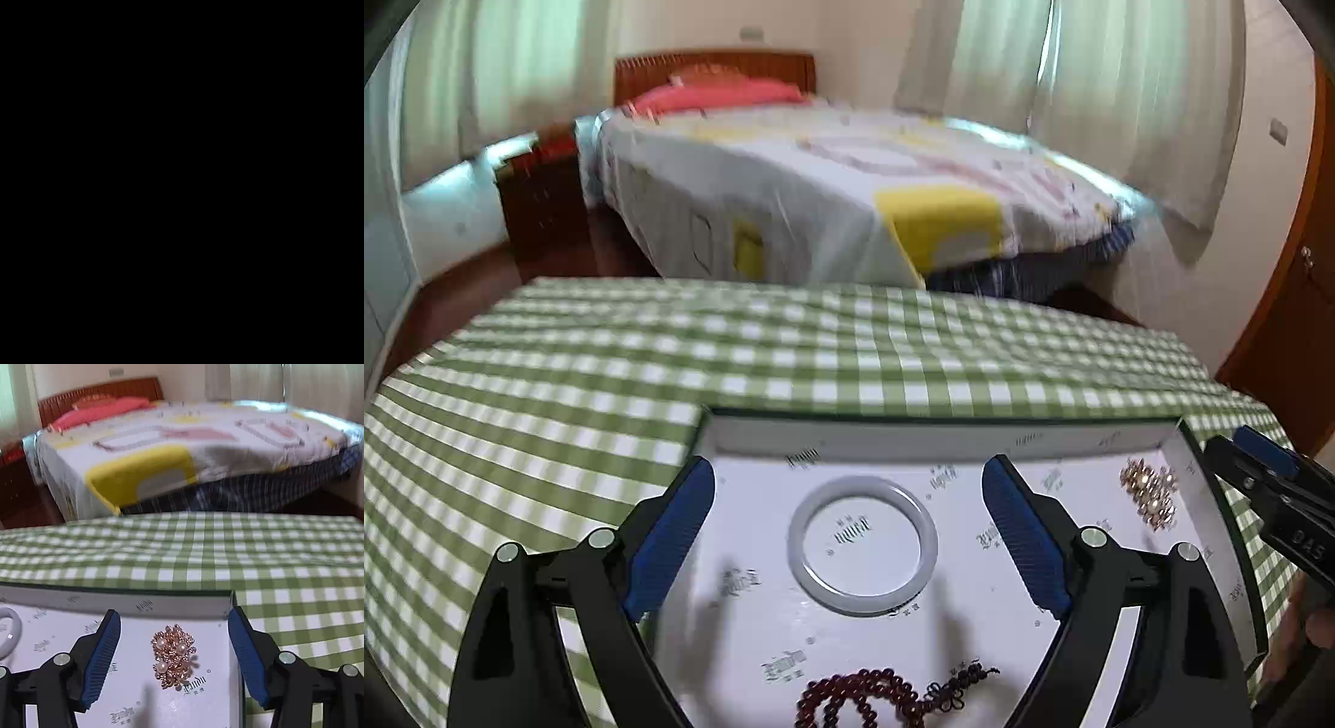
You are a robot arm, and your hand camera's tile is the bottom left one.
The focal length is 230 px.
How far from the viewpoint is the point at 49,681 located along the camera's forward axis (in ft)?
0.184

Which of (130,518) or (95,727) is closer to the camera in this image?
(95,727)

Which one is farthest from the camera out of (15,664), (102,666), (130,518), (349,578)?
(130,518)

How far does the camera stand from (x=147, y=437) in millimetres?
548

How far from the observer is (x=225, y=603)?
0.186 meters

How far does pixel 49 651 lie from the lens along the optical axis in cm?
17.5

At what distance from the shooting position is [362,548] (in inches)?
10.88

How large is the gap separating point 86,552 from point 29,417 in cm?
217.4

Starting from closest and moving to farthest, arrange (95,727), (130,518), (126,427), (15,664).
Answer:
(95,727) → (15,664) → (130,518) → (126,427)

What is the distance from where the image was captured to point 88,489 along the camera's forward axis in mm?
363

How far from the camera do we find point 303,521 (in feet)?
1.145

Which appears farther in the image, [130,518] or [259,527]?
[130,518]

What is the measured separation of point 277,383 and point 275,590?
160.5cm

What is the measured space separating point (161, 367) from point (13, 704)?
2.916 m

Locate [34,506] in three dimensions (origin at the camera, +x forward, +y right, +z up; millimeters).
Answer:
(1730, -1309, 369)

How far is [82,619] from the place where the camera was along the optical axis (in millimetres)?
205

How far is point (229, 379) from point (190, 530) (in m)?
1.700

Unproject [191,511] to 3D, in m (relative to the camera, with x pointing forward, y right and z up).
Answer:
(0.484, 0.020, 0.074)

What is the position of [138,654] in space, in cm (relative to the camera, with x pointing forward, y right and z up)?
(17.4, -3.5, -9.0)

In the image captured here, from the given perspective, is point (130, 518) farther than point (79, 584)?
Yes

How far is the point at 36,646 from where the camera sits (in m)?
0.178

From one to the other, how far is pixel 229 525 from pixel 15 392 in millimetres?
2357

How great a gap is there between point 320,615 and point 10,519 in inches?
87.18
